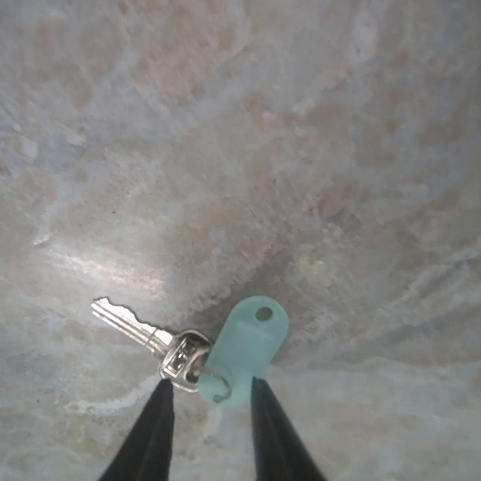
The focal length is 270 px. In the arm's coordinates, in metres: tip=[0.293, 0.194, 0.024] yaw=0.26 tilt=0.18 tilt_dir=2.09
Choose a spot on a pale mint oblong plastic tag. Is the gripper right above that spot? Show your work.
Pale mint oblong plastic tag: at (247, 342)
Spot straight below the gripper: (219, 371)
Gap right in the image ≈ 0.011 m
Gap up in the image ≈ 0.013 m
Image right, in the arm's axes = (cos(yaw), sin(yaw)) = (cos(0.26), sin(0.26)) = (0.966, 0.257)
Image up, in the arm's axes = (-sin(yaw), cos(yaw)) = (-0.257, 0.966)
Move = gap right × image right + gap up × image up = 0.011 × (0.966, 0.257) + 0.013 × (-0.257, 0.966) = (0.007, 0.015) m
Goal = tip + move = (0.293, 0.194) + (0.007, 0.015) = (0.300, 0.209) m
Length of the move = √(0.007² + 0.015²) = 0.017 m
Lined up (within 0.02 m)? 0.017 < 0.02, so yes
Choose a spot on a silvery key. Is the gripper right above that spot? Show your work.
Silvery key: at (138, 330)
Spot straight below the gripper: (219, 371)
Gap right in the image ≈ -0.032 m
Gap up in the image ≈ 0.014 m
Image right, in the arm's axes = (cos(yaw), sin(yaw)) = (cos(0.26), sin(0.26)) = (0.966, 0.257)
Image up, in the arm's axes = (-sin(yaw), cos(yaw)) = (-0.257, 0.966)
Move = gap right × image right + gap up × image up = -0.032 × (0.966, 0.257) + 0.014 × (-0.257, 0.966) = (-0.035, 0.005) m
Goal = tip + move = (0.293, 0.194) + (-0.035, 0.005) = (0.258, 0.199) m
Length of the move = √((-0.035)² + 0.005²) = 0.035 m
Lined up (within 0.02 m)? 0.035 ≥ 0.02, so no
